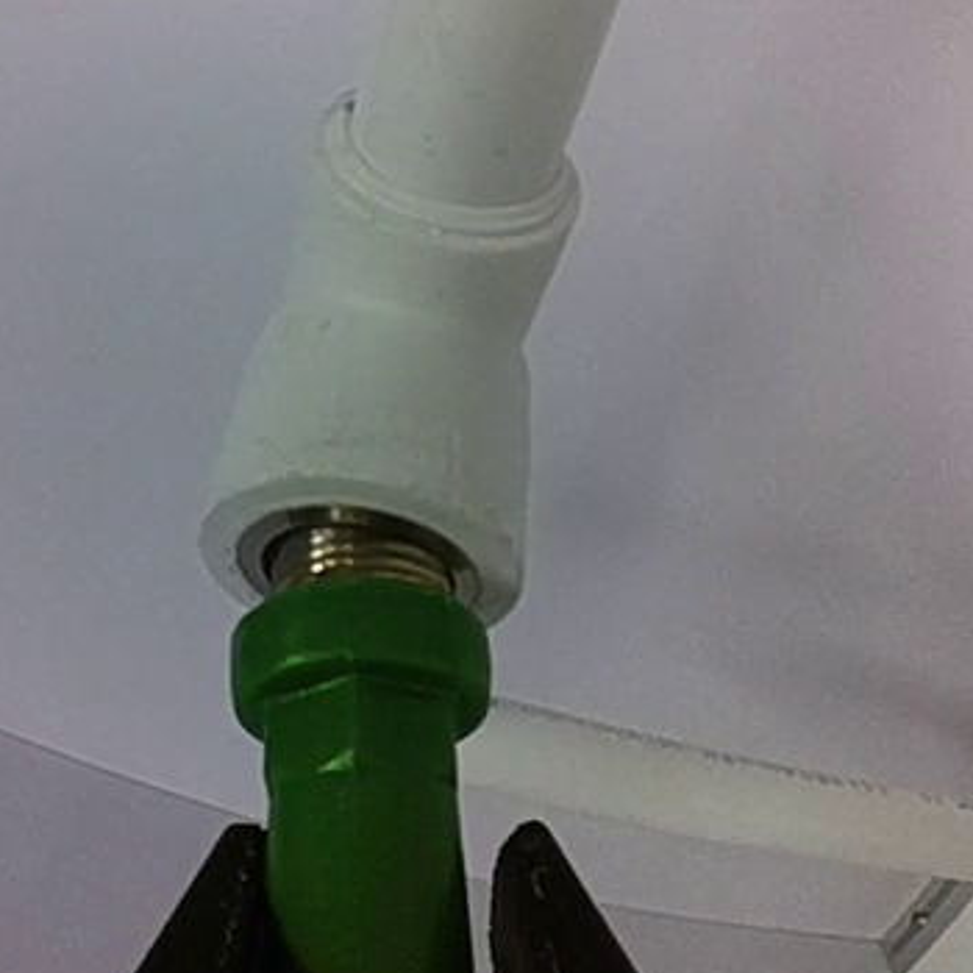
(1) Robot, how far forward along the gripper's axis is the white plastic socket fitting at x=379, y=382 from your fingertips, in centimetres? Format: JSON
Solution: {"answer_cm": 2.9}
